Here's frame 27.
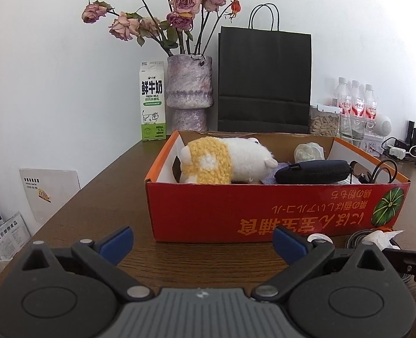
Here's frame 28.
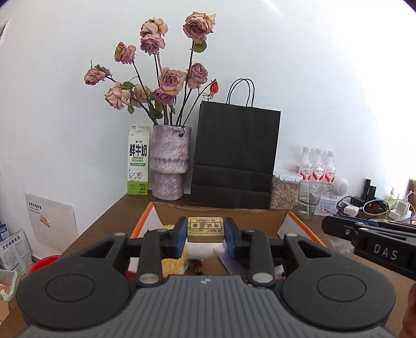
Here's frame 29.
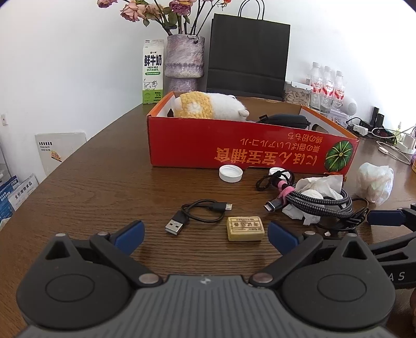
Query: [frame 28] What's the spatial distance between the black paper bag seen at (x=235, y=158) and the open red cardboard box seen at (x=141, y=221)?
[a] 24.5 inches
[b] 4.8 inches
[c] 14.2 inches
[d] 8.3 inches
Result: c
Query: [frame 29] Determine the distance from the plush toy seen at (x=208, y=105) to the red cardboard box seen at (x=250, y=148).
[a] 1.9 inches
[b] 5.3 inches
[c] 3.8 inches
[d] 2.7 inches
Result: c
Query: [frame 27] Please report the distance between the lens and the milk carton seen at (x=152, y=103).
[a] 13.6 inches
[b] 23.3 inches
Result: b
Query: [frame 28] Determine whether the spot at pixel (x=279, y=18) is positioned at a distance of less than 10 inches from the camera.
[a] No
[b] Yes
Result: a
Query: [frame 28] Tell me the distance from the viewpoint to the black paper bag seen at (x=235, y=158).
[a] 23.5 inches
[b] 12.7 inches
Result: a
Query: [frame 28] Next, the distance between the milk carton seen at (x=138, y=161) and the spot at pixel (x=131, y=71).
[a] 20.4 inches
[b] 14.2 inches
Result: b
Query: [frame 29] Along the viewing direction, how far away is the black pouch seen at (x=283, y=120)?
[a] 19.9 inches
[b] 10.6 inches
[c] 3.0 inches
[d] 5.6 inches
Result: b
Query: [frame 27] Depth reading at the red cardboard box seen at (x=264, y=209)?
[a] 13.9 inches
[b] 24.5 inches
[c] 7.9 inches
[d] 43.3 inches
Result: c
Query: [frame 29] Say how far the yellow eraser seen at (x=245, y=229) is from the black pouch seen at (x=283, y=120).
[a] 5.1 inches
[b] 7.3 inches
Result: b
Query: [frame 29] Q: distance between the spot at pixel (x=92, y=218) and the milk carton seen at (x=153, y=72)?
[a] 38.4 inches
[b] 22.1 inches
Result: b
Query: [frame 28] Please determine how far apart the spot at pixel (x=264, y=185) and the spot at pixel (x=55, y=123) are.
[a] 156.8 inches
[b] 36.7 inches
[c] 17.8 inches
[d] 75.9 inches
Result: b
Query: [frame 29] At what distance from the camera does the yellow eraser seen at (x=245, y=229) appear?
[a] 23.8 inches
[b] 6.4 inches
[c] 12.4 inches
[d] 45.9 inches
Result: b
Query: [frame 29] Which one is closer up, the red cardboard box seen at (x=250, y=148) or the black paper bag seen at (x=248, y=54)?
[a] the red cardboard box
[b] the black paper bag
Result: a
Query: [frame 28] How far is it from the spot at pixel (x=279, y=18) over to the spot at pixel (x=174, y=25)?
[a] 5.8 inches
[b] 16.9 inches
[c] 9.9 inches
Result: b
